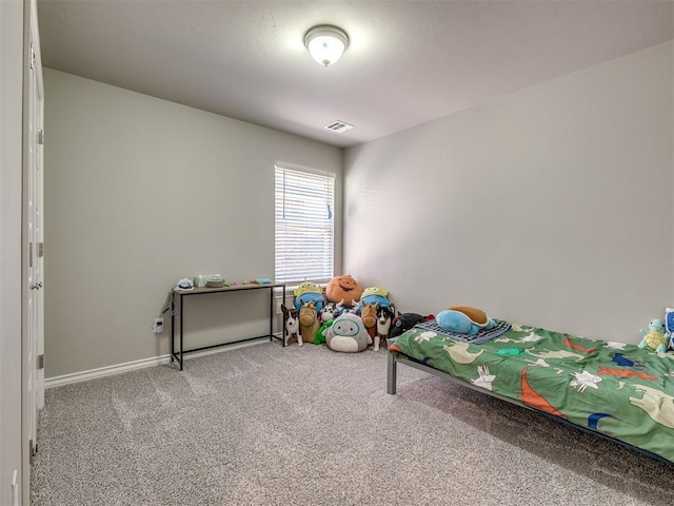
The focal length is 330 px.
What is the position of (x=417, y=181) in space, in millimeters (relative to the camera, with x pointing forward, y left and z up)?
(3943, -964, 851)

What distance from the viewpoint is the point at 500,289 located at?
3254 mm

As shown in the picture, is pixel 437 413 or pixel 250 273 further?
pixel 250 273

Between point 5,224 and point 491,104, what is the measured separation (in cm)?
368

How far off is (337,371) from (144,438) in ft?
5.28

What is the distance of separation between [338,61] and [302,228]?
2.29m

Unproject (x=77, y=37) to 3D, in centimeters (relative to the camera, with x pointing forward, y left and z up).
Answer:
(231, 182, 151)

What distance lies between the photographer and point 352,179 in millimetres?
4750

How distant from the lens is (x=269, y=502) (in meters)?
1.55

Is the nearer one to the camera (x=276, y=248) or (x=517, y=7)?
(x=517, y=7)

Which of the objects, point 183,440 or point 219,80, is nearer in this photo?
point 183,440

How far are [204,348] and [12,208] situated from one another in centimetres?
273

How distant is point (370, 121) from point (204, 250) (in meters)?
2.36

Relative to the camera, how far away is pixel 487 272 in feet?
11.0

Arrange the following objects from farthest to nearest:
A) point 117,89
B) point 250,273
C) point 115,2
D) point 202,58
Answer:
point 250,273
point 117,89
point 202,58
point 115,2

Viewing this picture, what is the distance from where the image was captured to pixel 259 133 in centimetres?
399

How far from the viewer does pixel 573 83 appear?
275 centimetres

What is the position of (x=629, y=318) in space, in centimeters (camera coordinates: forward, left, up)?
(252, -224, -50)

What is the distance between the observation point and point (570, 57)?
251 centimetres

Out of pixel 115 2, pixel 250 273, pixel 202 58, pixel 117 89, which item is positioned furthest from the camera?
pixel 250 273

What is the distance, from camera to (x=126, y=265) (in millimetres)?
3105

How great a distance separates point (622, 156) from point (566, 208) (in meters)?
0.52

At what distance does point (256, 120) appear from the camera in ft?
12.5
